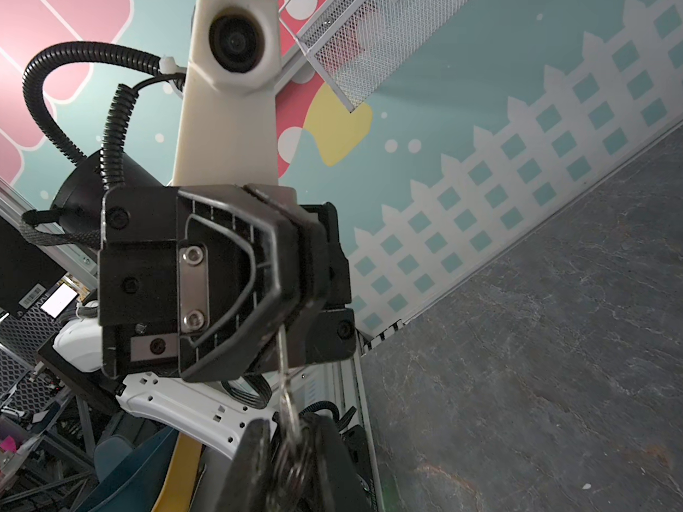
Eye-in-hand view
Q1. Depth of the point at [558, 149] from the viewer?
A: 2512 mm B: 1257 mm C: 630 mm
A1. C: 630 mm

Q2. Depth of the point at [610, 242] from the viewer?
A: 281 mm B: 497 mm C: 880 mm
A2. B: 497 mm

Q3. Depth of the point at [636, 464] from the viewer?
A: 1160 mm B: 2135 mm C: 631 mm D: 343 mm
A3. D: 343 mm

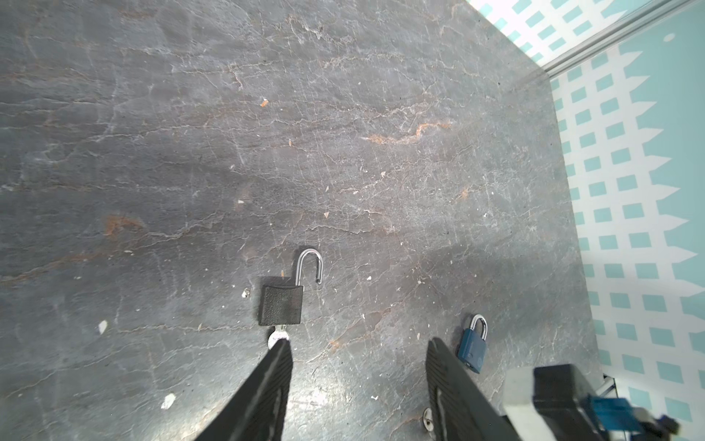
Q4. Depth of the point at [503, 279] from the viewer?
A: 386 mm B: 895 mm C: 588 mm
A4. A: 386 mm

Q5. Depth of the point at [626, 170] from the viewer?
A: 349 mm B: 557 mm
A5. B: 557 mm

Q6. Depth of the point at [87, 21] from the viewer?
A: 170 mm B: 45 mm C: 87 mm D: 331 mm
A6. A: 170 mm

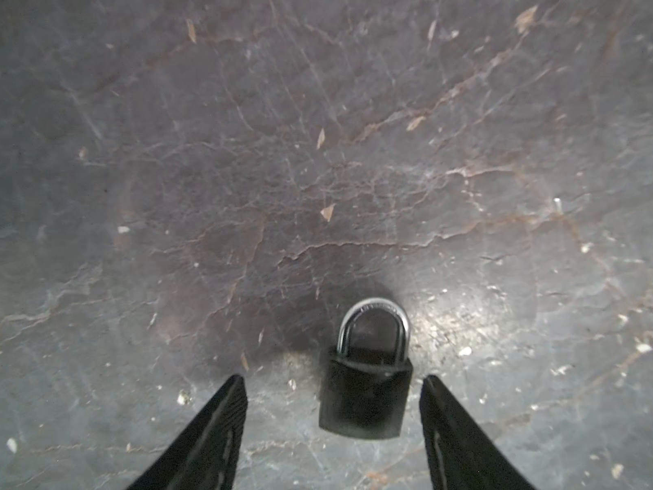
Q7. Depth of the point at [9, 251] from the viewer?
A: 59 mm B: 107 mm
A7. B: 107 mm

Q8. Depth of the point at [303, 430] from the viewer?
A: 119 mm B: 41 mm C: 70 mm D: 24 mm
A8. A: 119 mm

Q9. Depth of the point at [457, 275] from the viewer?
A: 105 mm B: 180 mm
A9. A: 105 mm

